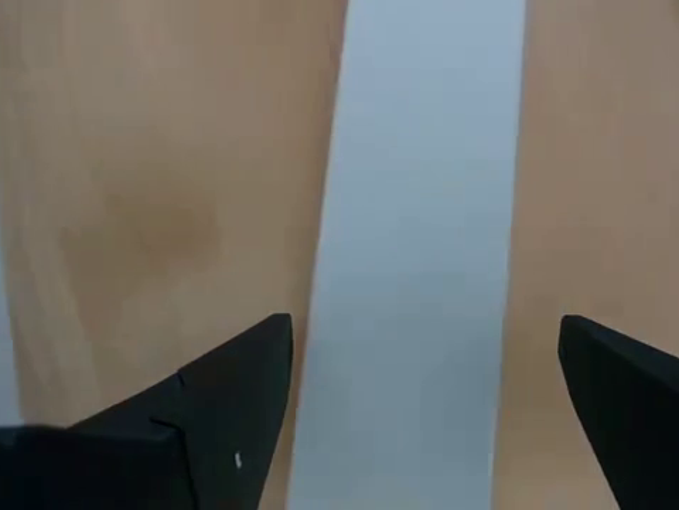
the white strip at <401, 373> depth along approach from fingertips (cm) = 1.7
